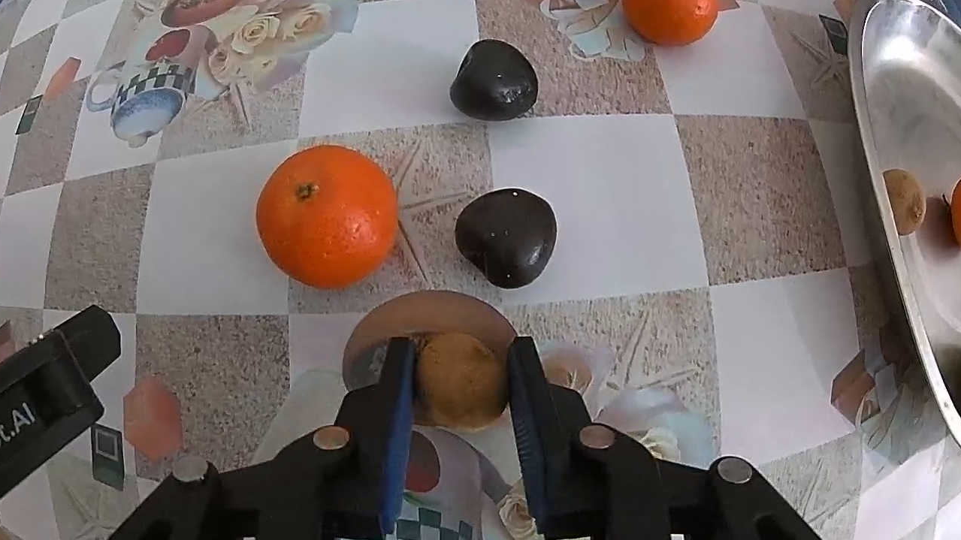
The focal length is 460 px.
Query: In a mirror-image copy of this picture, where would the orange seen at (327, 206) be relative to the dark fruit seen at (506, 230): right or left?
Result: Right
Query: If the orange seen at (327, 206) should be pushed away from the dark fruit seen at (506, 230), do the fingers go on its left or right side in the camera image?
Result: Right
